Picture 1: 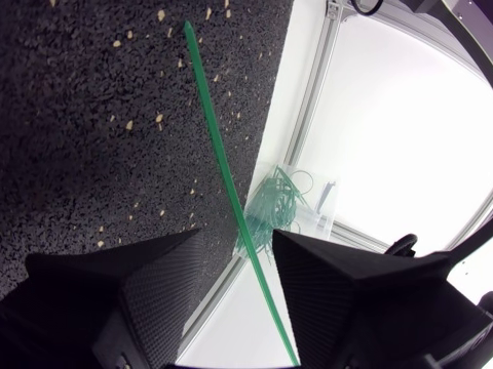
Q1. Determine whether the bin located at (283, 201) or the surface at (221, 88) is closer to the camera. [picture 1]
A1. surface at (221, 88)

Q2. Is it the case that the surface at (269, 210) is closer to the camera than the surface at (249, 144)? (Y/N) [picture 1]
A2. N

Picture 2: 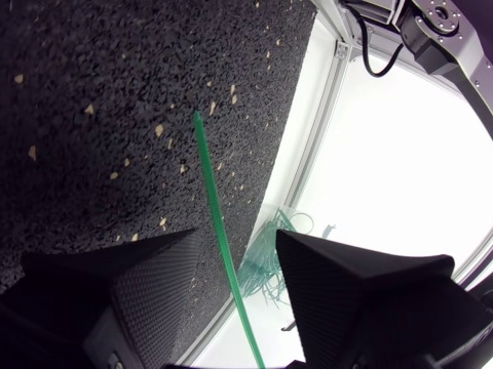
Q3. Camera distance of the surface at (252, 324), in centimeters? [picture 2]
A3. 59.4

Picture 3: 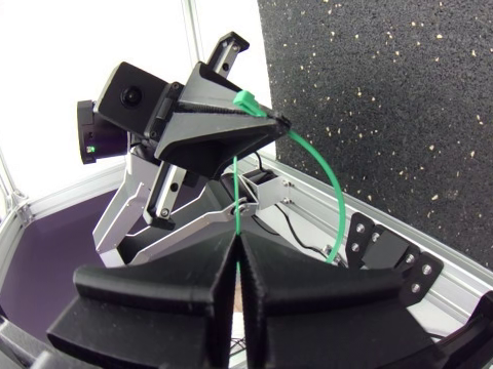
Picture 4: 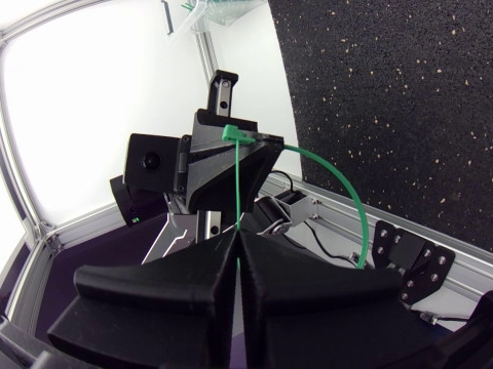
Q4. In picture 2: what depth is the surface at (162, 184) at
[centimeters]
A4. 11.2

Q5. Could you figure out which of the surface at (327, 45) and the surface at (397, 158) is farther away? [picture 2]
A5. surface at (397, 158)

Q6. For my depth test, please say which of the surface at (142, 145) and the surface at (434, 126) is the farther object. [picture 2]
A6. surface at (434, 126)

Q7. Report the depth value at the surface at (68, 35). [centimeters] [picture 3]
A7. 43.5

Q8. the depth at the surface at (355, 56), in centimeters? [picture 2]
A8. 47.8

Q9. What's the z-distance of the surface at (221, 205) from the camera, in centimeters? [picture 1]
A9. 29.5

